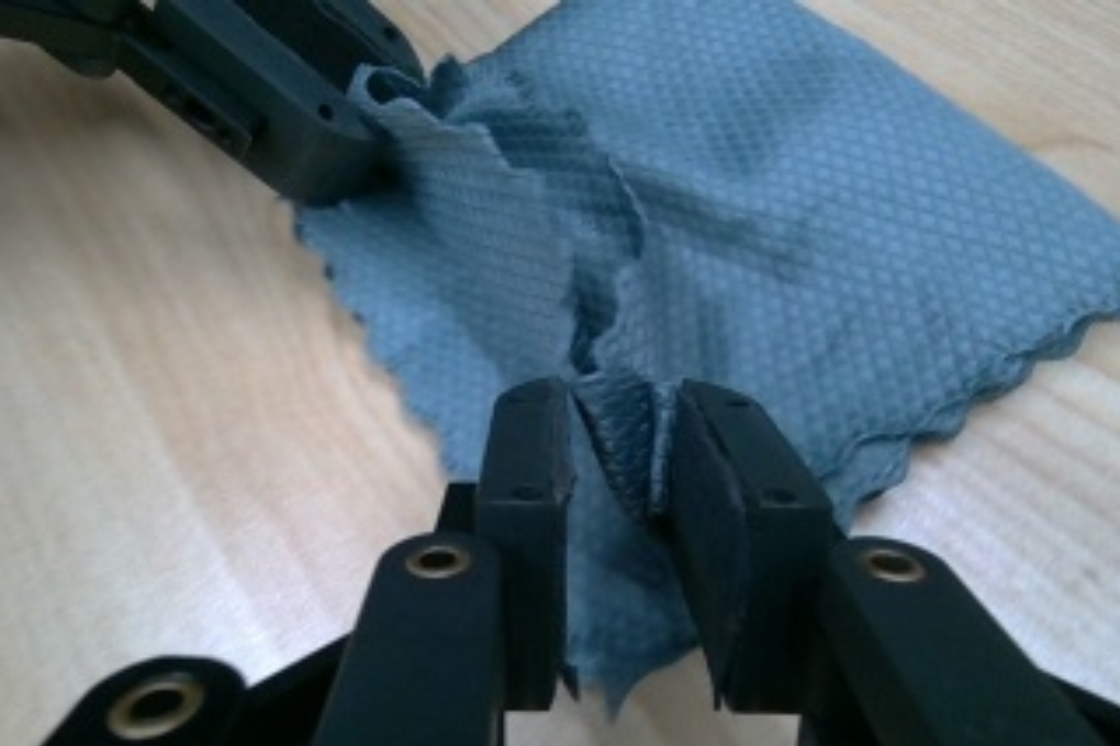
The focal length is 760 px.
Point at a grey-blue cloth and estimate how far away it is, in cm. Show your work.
Location: (698, 201)
Endpoints: (436, 428), (902, 75)
Apparent span = √((902 - 436)² + (428 - 75)²) = 585 px
Actual span ≈ 10.6 cm
Distance from the camera = focal length × actual span / apparent span = 760 × 10.6 / 585 = 13.8 cm
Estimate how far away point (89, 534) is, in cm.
13.8
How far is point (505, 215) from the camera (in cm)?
12.4
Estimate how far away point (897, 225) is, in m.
0.120
